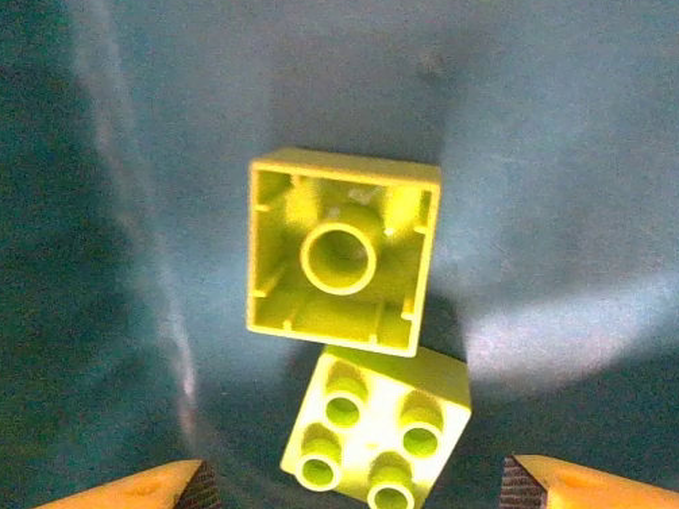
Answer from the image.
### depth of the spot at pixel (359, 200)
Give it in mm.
98

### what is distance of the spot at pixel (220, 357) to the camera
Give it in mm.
126

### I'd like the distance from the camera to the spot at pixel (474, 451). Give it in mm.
122

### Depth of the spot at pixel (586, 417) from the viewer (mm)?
115

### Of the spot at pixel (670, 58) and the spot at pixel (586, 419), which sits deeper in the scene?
spot at pixel (586, 419)

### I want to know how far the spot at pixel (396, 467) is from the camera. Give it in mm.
105

